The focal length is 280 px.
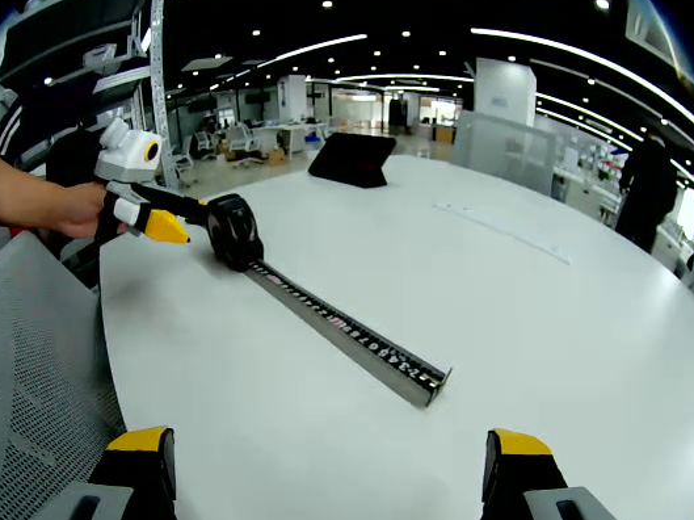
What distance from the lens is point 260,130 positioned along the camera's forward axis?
461.3 centimetres

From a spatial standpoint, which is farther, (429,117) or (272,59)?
(429,117)

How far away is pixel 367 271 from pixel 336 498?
237 millimetres

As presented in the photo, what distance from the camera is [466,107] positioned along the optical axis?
510.2 centimetres

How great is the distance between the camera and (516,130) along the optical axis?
37.95 inches

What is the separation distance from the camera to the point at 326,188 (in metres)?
0.603

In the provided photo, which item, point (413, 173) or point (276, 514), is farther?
point (413, 173)

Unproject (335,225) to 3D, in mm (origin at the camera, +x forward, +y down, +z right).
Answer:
(427, -54, -18)

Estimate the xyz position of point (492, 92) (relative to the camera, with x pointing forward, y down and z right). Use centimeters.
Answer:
(418.6, -337.3, 286.8)

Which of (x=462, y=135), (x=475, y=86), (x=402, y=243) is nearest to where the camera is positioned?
(x=402, y=243)

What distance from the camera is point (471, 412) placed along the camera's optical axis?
16.2 centimetres

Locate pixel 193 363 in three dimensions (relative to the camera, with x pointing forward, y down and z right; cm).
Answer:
(19.4, 8.3, -12.8)

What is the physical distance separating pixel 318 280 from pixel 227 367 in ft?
0.451

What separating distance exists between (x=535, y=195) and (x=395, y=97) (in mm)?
5946

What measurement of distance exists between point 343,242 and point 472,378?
243 mm

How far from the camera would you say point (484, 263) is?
0.340m

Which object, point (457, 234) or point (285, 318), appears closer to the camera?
point (285, 318)

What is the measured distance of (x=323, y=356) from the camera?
208 millimetres

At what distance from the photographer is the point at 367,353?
200 mm

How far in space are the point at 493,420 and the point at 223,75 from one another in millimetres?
6674

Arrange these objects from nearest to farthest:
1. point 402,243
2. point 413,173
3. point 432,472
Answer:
point 432,472
point 402,243
point 413,173

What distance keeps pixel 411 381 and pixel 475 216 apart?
40.8 centimetres

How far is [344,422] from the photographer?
159mm
